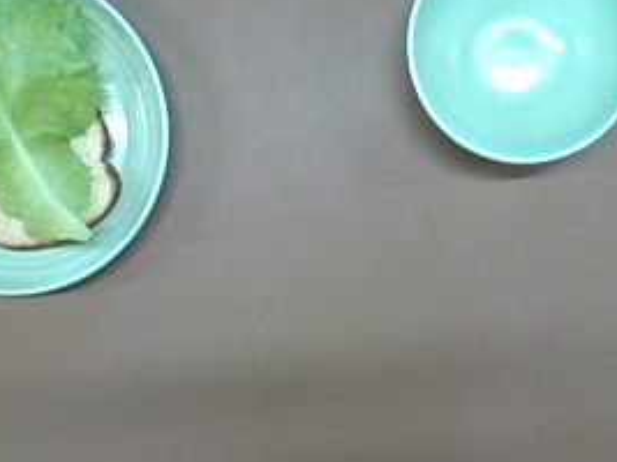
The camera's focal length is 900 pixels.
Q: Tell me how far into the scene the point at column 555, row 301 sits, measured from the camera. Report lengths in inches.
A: 22.4 inches from the camera.
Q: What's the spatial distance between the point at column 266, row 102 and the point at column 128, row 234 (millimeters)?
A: They're about 119 millimeters apart.
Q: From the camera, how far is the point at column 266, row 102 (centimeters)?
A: Depth: 57.3 centimeters.
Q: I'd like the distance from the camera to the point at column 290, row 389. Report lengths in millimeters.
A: About 575 millimeters from the camera.
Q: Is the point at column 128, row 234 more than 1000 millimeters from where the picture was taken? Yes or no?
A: No.
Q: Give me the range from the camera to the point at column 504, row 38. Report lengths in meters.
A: I'd estimate 0.559 meters.
